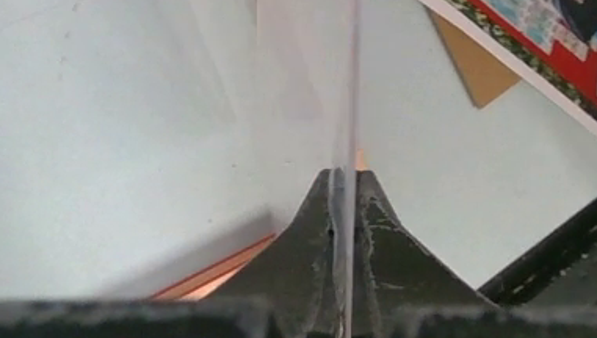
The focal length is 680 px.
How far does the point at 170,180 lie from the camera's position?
440 mm

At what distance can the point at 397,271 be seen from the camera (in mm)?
89

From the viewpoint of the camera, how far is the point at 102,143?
42.3cm

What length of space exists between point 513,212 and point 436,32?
0.553 feet

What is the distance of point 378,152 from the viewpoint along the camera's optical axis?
1.689 feet

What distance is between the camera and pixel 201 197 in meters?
0.45

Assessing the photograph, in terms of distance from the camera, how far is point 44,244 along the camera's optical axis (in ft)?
1.33

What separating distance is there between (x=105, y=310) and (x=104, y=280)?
0.40m

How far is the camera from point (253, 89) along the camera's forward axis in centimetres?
47.1

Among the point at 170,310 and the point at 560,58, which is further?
the point at 560,58

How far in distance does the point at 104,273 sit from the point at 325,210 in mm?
331

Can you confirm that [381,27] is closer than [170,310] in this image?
No

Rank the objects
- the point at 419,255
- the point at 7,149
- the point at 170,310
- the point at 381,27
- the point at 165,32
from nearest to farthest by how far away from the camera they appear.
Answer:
the point at 170,310, the point at 419,255, the point at 7,149, the point at 165,32, the point at 381,27

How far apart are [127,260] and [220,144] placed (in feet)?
0.31

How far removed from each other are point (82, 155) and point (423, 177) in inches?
10.11

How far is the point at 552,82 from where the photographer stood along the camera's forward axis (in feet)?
1.99

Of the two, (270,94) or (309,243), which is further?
(270,94)

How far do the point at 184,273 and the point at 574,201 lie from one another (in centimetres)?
36.8

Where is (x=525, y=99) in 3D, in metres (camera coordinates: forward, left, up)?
(0.591, -0.205, 0.062)

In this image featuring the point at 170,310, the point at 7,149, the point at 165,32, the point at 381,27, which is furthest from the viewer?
the point at 381,27

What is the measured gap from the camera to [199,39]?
45.6 cm

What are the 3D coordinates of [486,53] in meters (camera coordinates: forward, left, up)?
(0.571, -0.164, 0.100)

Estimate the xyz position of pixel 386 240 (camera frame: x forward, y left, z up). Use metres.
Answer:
(0.101, -0.013, -0.010)
